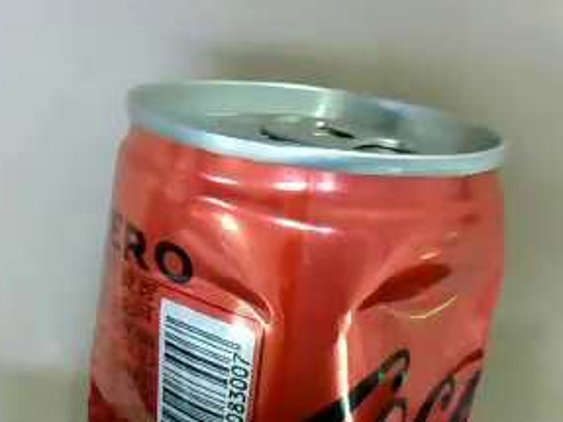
### Depth of pixel (148, 187) from the viewer? (Unit: centimeters) Number only.
8.7

### I want to know how far the red can at pixel (295, 364) is from the camera. (Unit: centimeters) Number only.
8.5

### Need depth of pixel (289, 207) from the camera. (Unit: centimeters) Number only.
8.2

### Would you say pixel (271, 67) sits under 20 centimetres away from the camera? Return a boolean.
True

### Could you estimate how far pixel (546, 360) is from the camera? (Unit: centimeters) Number only.
15.0

